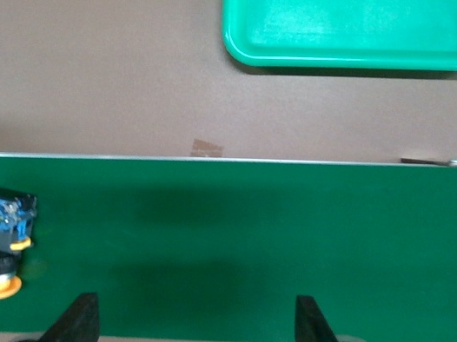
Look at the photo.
Question: The green tray at column 194, row 249, left or right of the fingertips, and how much? A rough figure will do. Say it as you would aloud.
Answer: Left: one centimetre.

Question: How far must the end effector move forward until its tips are level with the green tray at column 194, row 249? A rough figure will do. Say it as you would aloud.
Answer: Ten centimetres.

